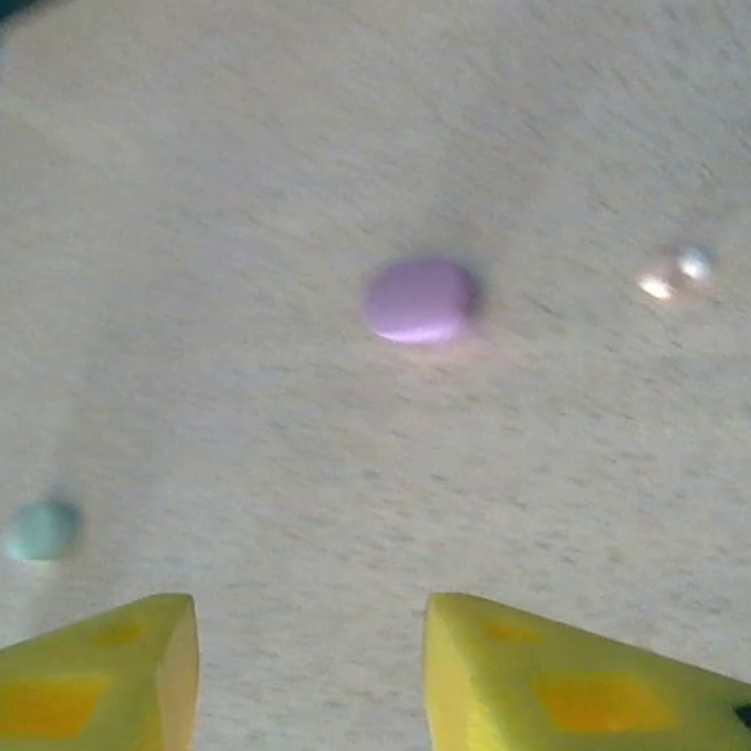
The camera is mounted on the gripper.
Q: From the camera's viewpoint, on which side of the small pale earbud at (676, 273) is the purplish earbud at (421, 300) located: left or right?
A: left
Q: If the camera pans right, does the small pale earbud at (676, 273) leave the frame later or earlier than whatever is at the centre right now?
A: later
